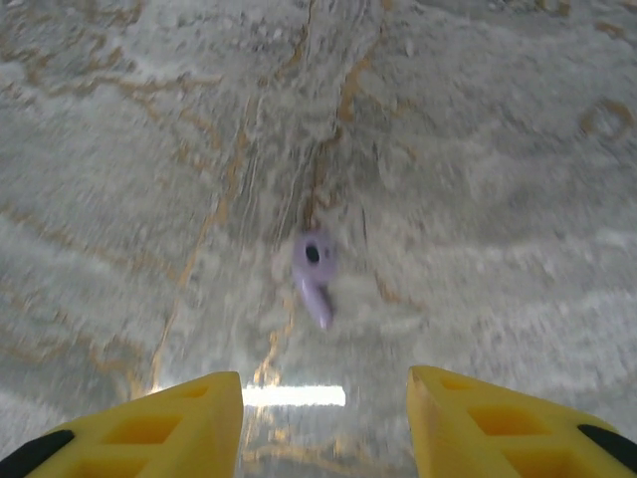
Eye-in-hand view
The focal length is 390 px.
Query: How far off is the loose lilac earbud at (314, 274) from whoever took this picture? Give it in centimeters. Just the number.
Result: 13
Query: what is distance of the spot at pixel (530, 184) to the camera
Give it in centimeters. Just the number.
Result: 12
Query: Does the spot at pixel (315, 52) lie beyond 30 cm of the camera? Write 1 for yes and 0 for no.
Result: 0
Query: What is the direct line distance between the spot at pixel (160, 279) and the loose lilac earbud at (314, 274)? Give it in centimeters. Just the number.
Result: 5
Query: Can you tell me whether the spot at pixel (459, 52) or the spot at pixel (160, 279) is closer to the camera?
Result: spot at pixel (459, 52)
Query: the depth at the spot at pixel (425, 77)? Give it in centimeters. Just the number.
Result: 11
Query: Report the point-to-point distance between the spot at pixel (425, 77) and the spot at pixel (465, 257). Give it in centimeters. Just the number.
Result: 6
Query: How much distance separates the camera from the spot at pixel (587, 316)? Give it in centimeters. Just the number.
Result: 13
